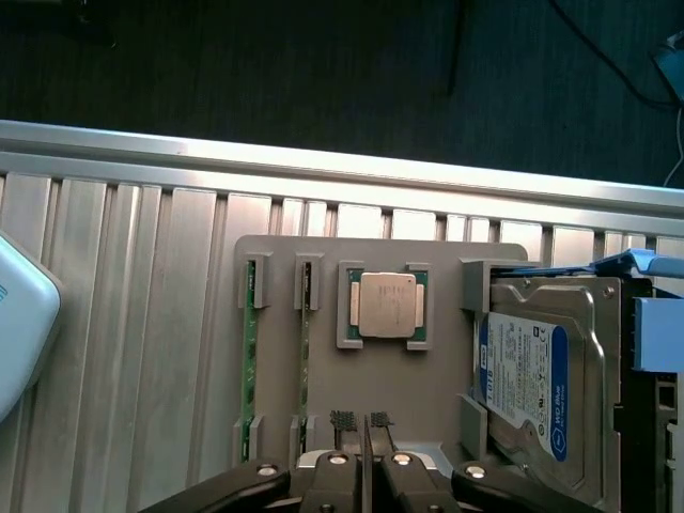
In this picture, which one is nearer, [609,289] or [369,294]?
[609,289]

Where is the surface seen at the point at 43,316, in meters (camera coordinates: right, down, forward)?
(-0.187, 0.035, 0.261)

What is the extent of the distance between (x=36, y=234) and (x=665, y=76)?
1600mm

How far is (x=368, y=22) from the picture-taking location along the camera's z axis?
1.20 meters

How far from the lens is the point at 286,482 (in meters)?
0.10

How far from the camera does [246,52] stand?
117.2 cm

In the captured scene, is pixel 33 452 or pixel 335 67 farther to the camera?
pixel 335 67

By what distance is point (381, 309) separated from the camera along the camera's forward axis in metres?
0.28

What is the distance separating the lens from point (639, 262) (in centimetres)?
14.7

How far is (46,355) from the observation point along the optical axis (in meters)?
0.28

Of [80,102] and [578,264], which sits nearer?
[578,264]

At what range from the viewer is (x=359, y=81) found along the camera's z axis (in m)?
1.18

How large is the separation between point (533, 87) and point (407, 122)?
391mm

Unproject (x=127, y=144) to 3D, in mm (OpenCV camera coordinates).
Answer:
(-155, -85, 304)

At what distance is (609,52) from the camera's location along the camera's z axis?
1.24 metres

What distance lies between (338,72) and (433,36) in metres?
0.30

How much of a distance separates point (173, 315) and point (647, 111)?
146.1cm

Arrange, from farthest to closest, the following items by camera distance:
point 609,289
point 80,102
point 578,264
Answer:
point 80,102 → point 578,264 → point 609,289

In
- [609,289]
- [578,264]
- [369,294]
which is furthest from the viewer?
[578,264]

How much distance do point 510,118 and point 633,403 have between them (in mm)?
1210

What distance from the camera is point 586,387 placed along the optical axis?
0.17m

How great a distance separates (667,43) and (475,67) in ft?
1.95

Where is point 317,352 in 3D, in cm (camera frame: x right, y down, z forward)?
(-1.6, 6.3, 29.2)
